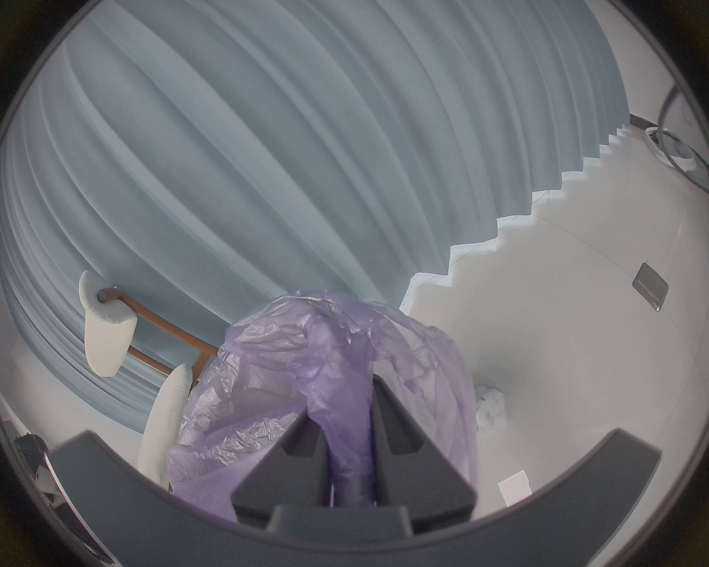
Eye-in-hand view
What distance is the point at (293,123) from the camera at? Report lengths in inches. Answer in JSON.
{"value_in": 11.7}
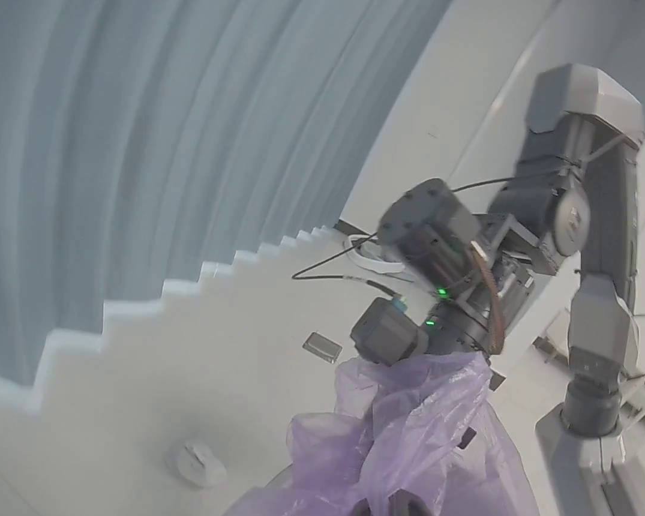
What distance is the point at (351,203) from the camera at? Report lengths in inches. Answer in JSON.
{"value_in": 91.5}
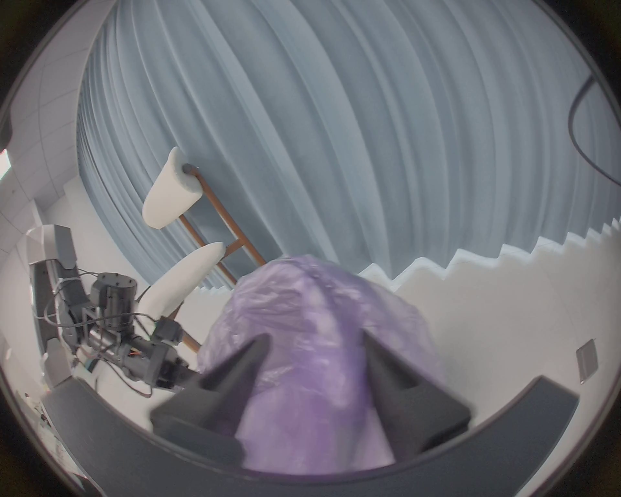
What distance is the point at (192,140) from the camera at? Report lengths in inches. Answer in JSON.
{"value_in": 20.5}
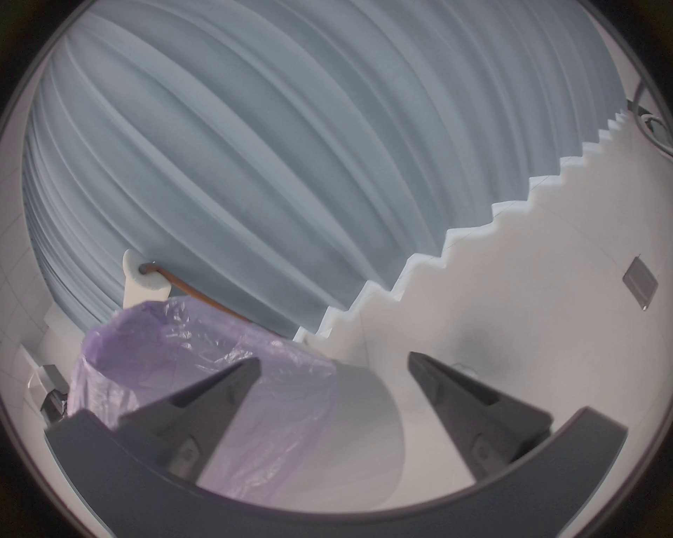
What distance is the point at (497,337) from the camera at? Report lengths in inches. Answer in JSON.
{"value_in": 13.2}
